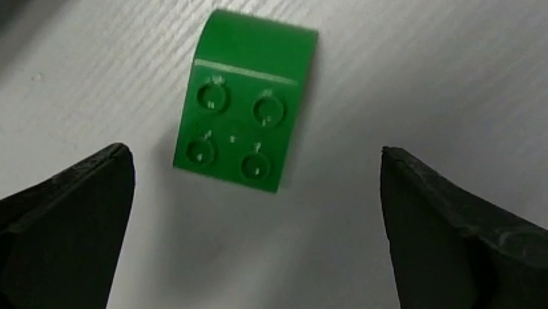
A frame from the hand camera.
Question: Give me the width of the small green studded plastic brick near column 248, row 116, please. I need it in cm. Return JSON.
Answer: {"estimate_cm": 3.3}

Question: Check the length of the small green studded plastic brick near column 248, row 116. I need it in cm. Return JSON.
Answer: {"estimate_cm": 4.8}

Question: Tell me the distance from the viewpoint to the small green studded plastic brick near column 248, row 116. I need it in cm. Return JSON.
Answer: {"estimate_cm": 14.8}

